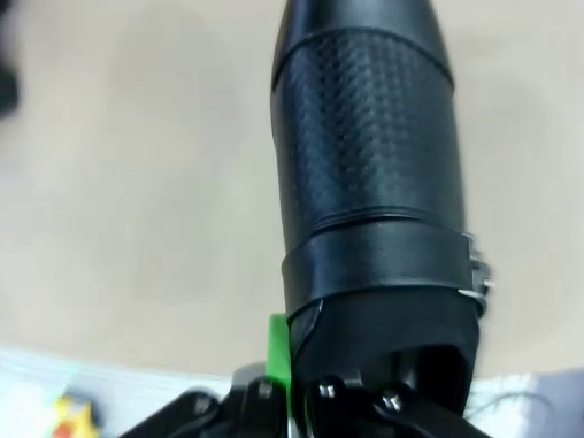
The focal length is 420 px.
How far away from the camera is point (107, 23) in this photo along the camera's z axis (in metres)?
0.34

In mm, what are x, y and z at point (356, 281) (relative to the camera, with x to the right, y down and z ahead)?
(18, 17, 114)

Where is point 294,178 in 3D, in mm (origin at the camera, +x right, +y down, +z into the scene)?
(1, -13, 137)

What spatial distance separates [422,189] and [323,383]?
63 millimetres

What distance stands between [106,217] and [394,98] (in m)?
0.35

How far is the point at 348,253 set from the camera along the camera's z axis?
0.387ft

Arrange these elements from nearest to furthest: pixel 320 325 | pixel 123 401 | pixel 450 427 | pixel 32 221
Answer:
pixel 450 427, pixel 320 325, pixel 32 221, pixel 123 401

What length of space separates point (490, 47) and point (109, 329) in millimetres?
480

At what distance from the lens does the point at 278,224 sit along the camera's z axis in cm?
37.1

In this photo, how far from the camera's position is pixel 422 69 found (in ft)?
0.45

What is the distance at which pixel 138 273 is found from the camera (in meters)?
0.41

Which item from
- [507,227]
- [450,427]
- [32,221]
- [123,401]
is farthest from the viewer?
[123,401]

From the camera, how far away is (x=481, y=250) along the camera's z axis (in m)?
0.35

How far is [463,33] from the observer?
0.30 meters

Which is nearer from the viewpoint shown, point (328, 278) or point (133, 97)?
point (328, 278)

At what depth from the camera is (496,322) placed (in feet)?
1.21

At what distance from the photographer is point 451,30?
30.2cm

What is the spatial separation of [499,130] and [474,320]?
26.0 cm

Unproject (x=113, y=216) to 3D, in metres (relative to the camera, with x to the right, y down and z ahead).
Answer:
(-0.178, -0.003, 0.393)

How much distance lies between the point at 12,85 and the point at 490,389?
2.414ft

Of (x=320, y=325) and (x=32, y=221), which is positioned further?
(x=32, y=221)

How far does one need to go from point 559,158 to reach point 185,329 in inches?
15.80

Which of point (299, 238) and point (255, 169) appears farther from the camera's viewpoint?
point (255, 169)
